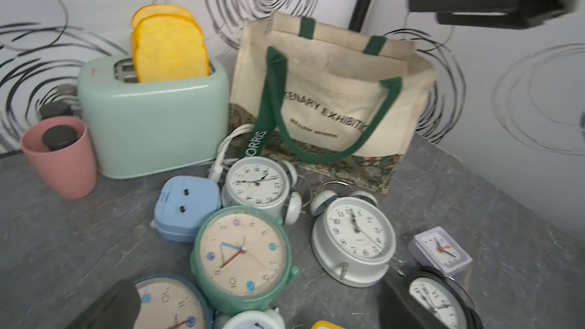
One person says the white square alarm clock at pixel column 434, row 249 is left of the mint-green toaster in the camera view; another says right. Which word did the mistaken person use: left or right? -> left
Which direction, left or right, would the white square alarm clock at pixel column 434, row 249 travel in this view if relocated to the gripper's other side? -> left
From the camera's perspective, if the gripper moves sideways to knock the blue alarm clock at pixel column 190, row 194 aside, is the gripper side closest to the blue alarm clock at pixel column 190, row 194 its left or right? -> left
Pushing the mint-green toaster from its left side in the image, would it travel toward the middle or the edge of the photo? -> the middle
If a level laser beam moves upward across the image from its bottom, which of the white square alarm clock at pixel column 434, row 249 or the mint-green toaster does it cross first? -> the white square alarm clock
